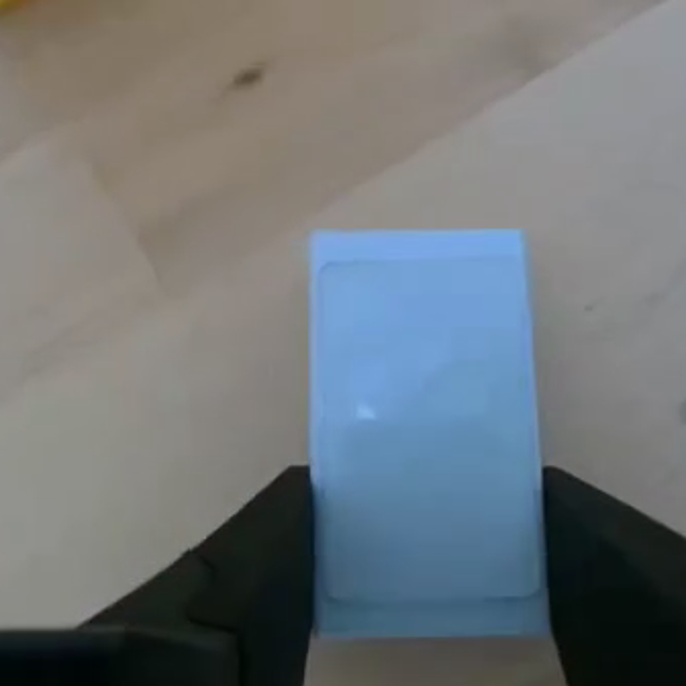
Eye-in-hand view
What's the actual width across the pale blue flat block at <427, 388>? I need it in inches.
Just about 1.3 inches.
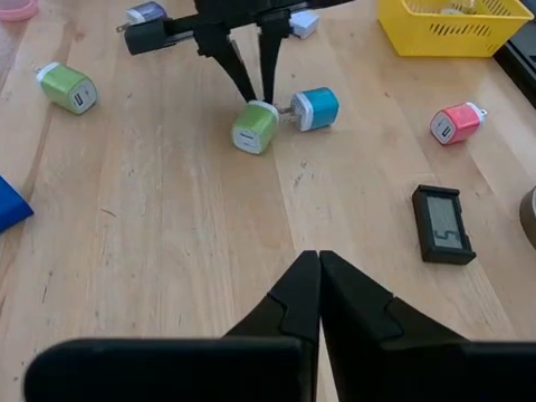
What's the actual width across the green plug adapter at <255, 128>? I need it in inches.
Just about 1.2 inches.
